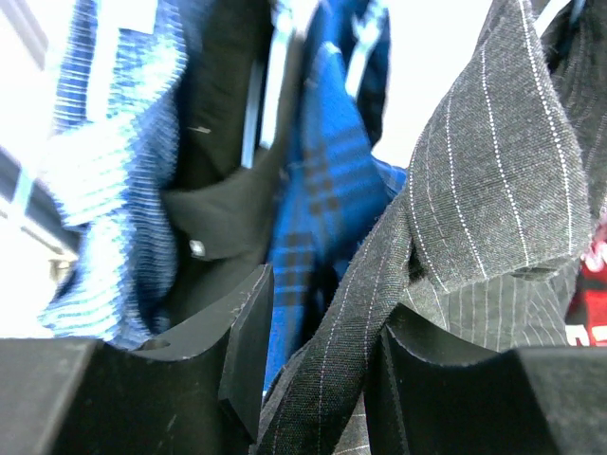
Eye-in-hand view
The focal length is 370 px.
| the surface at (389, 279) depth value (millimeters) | 107 |
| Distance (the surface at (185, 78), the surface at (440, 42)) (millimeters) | 432 |
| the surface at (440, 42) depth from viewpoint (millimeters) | 546 |
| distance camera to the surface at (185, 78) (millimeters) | 269 |
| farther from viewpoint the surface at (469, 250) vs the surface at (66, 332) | surface at (66, 332) |
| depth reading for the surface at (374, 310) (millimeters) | 100 |
